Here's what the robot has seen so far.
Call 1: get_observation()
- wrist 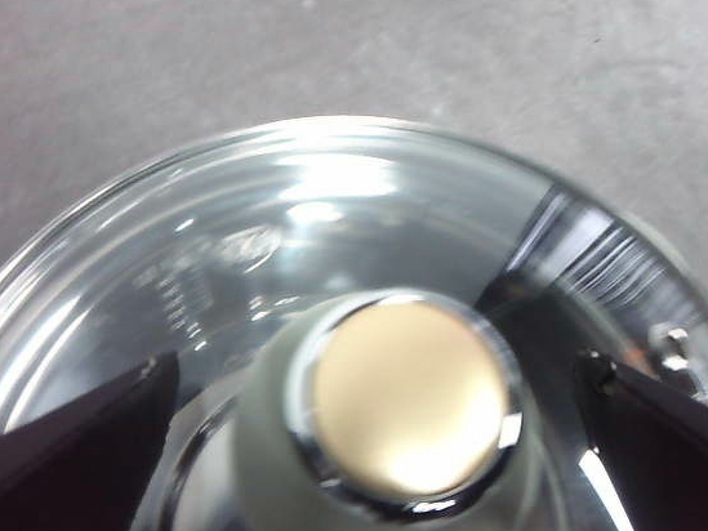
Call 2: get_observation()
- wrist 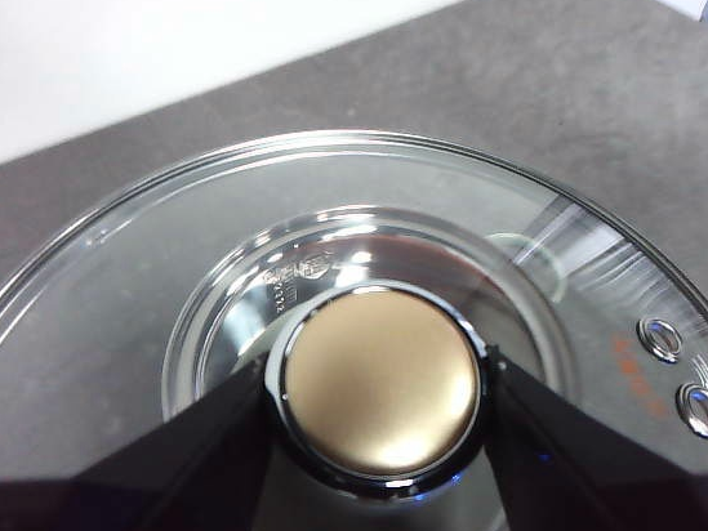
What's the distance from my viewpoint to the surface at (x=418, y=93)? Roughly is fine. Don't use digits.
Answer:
seventy-four centimetres
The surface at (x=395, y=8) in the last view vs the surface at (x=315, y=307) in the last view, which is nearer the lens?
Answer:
the surface at (x=315, y=307) in the last view
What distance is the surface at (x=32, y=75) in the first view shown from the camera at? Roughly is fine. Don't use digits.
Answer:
forty-one centimetres
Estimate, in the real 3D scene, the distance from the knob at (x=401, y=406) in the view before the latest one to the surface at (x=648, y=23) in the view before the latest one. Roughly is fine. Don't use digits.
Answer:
fifty-six centimetres
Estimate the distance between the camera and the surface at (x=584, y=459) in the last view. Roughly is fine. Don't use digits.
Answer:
eight centimetres
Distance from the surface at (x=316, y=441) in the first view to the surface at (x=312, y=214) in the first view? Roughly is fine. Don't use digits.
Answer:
thirteen centimetres
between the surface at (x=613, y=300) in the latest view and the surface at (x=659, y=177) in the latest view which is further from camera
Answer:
the surface at (x=659, y=177) in the latest view
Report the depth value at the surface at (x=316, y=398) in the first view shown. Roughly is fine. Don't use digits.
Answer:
twelve centimetres
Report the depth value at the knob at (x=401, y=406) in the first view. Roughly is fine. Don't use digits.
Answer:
twelve centimetres
